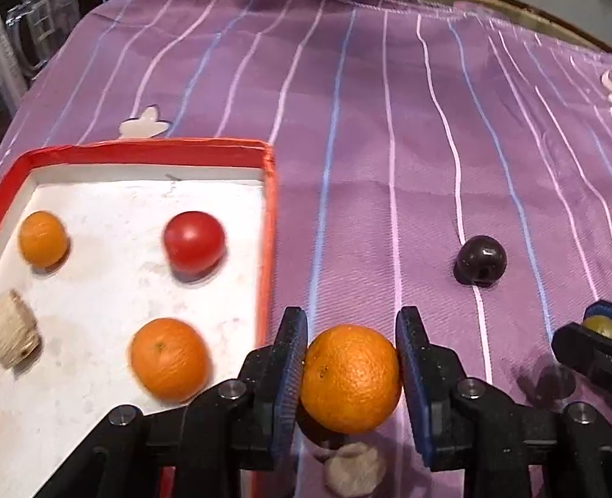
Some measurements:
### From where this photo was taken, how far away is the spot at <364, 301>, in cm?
The spot at <364, 301> is at a depth of 18.4 centimeters.

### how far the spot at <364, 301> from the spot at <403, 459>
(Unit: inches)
The spot at <364, 301> and the spot at <403, 459> sit about 3.2 inches from each other.

